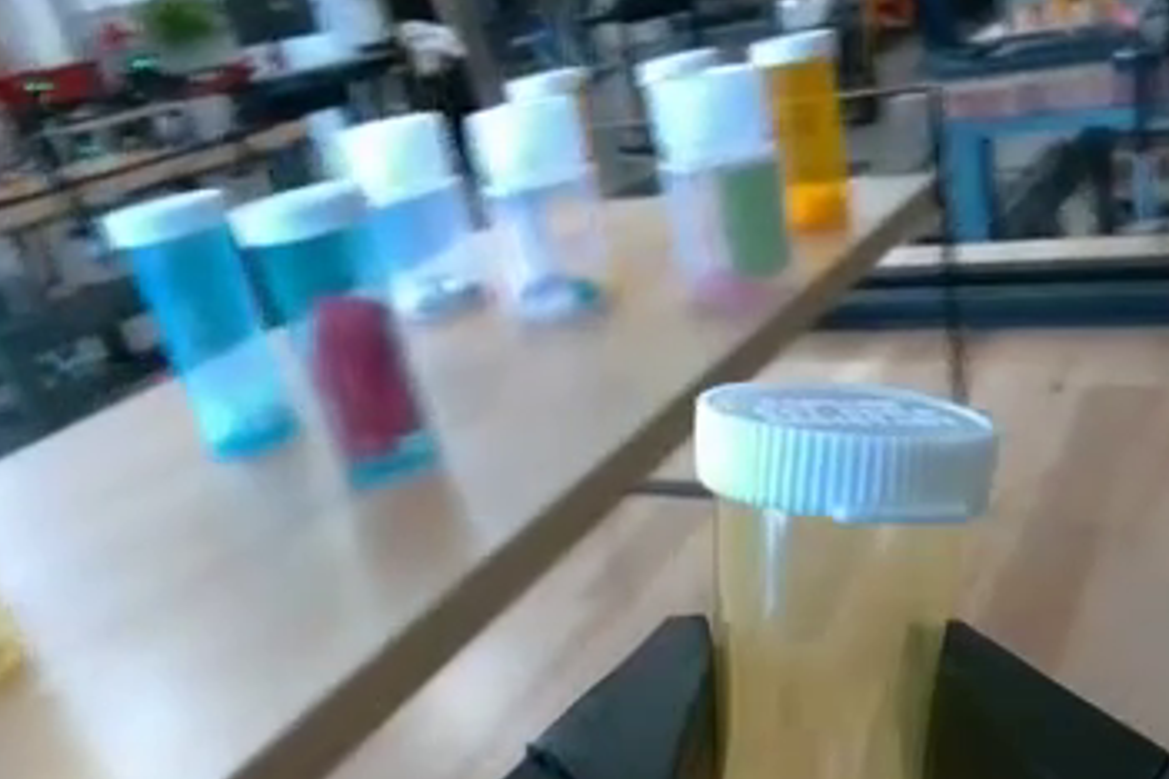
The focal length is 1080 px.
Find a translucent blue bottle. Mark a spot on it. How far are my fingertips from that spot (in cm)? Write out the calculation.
Where the fingertips would meet: pixel (832, 674), depth ≈ 11.0 cm
Translucent blue bottle: pixel (168, 231), depth ≈ 25.3 cm
Ahead = object depth - fingertip depth = 25.3 - 11.0 = 14.3 cm
Right of the fingertips ≈ -14.3 cm
Down from the fingertips ≈ -7.9 cm
Total distance = √(ahead² + right² + down²) = √(14.3² + (-14.3)² + (-7.9)²) = 21.7 cm
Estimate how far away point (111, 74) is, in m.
3.403
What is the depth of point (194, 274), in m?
0.258
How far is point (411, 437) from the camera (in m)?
0.243
